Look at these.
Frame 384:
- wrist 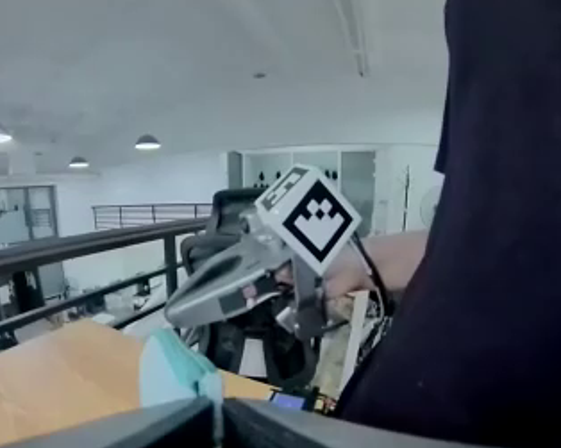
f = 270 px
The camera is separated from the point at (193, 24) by 2.96 m.
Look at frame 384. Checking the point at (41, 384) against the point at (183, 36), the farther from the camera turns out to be the point at (183, 36).
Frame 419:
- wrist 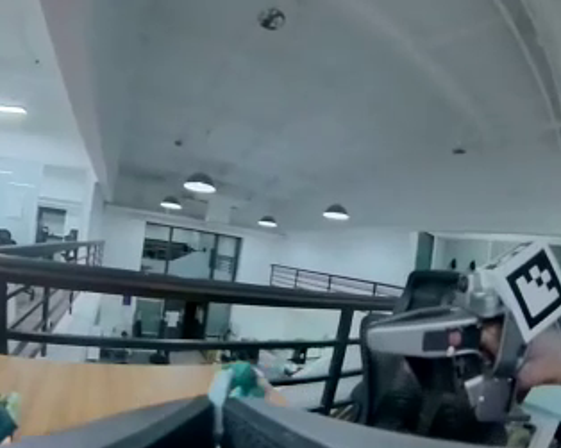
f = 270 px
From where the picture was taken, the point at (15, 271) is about 0.52 m away.
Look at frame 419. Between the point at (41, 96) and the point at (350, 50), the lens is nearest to the point at (350, 50).
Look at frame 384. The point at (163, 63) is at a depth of 3.63 m.
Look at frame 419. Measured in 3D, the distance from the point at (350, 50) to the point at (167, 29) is 1.98 m.
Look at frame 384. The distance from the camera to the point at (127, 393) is 0.41 m.
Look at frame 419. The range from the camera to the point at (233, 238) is 7.03 m.
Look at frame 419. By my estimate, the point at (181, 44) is 2.73 m from the camera.
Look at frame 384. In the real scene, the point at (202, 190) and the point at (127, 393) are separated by 5.83 m, point to point.
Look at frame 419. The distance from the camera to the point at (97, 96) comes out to 1.74 m.
